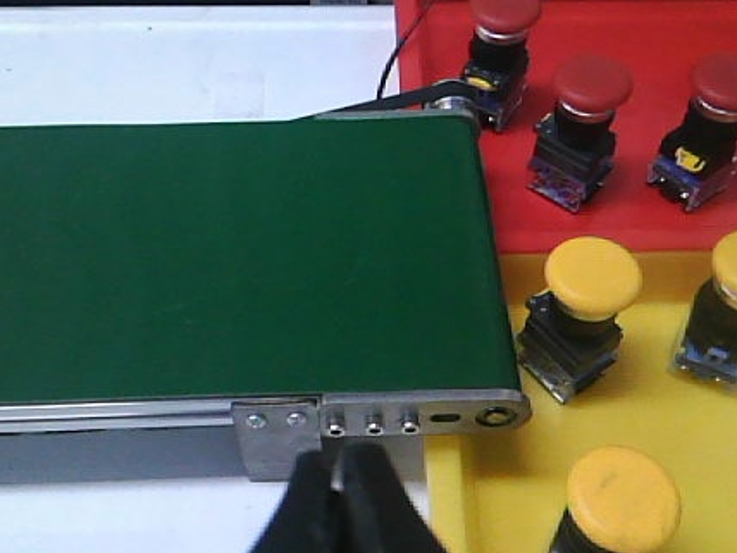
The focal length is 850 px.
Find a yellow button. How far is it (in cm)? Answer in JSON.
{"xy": [622, 497], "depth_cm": 28.6}
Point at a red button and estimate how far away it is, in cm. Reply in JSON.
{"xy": [732, 83], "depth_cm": 40.4}
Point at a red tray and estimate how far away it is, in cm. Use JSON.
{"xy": [651, 2], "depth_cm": 56.5}
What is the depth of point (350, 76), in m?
0.53
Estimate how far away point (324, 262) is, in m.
0.35
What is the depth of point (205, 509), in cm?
36.8
